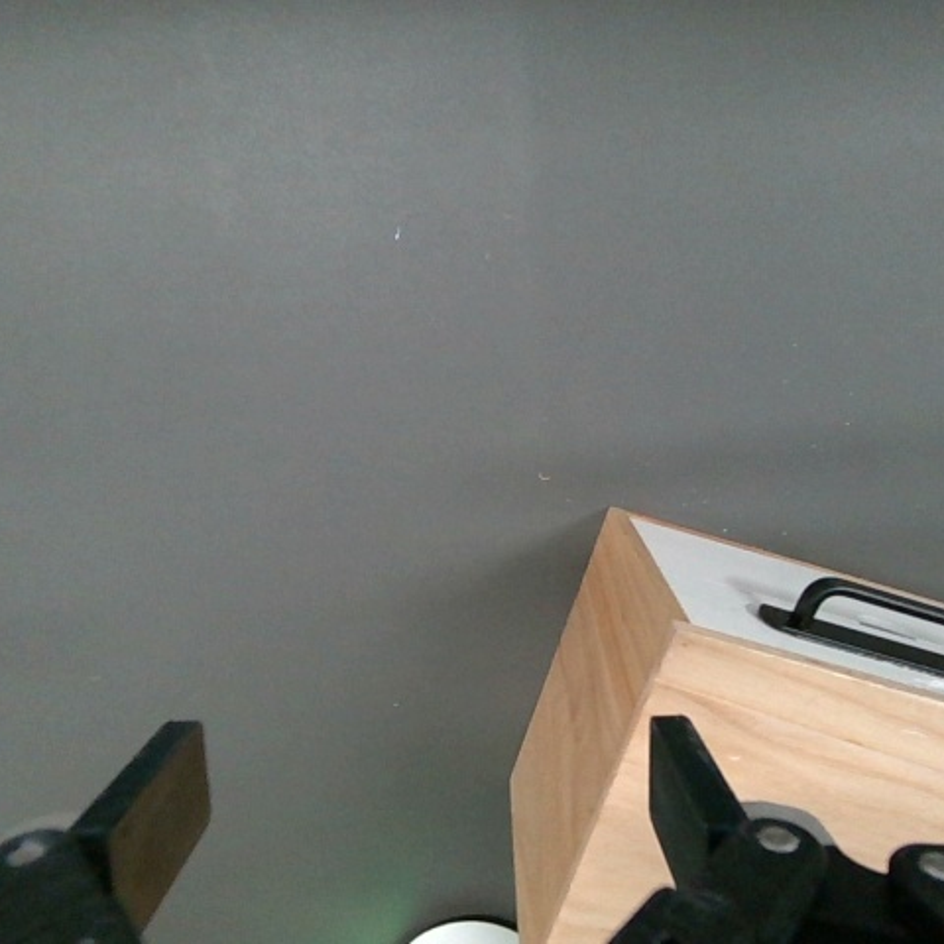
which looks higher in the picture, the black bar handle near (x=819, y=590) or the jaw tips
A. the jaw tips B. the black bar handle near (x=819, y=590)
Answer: B.
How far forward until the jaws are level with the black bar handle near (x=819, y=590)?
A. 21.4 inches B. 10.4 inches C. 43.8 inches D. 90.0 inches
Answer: B.
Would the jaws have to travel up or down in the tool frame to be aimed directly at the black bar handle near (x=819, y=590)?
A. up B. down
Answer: B.
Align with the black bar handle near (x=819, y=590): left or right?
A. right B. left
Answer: A.
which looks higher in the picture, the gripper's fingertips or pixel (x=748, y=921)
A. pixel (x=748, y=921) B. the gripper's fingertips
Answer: B.
